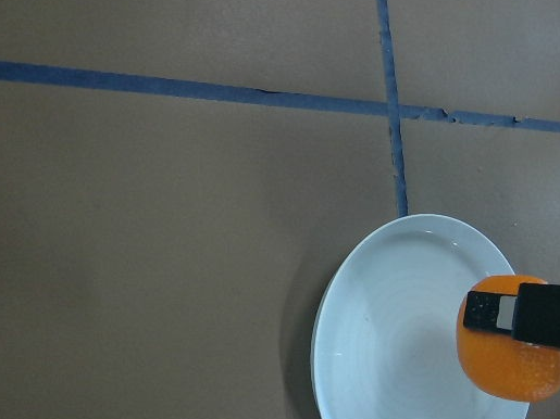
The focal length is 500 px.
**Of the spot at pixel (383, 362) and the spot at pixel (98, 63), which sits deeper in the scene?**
The spot at pixel (383, 362).

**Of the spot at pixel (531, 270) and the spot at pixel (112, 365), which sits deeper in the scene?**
The spot at pixel (531, 270).

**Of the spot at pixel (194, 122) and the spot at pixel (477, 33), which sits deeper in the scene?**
The spot at pixel (477, 33).

